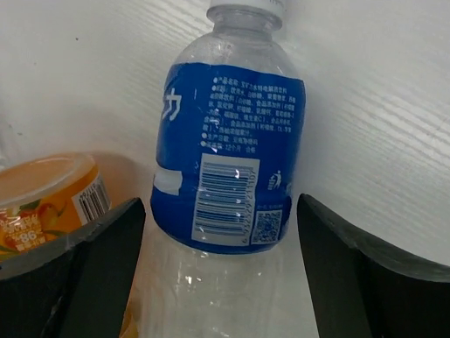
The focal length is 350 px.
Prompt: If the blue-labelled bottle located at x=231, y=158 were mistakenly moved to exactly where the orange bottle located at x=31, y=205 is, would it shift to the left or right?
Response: Left.

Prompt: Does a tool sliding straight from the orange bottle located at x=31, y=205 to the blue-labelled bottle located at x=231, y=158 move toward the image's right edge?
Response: Yes.

